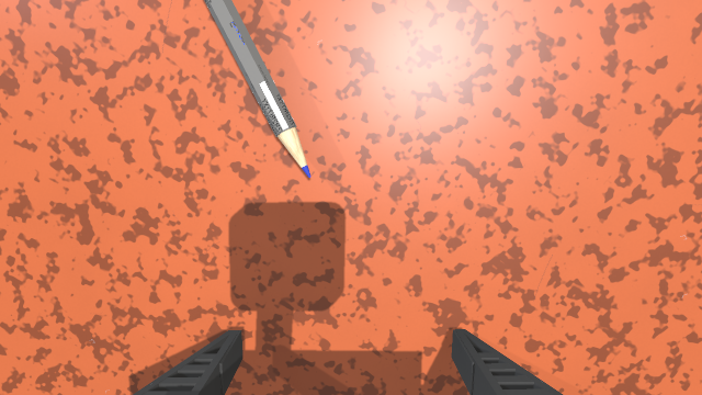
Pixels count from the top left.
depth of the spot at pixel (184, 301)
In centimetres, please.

13.4cm.

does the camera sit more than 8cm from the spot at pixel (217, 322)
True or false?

True.

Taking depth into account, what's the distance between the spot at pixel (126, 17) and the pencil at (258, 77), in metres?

0.058m.

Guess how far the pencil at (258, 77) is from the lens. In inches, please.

4.4in.

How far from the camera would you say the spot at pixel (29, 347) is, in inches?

5.5in.

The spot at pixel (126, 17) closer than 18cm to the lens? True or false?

True.

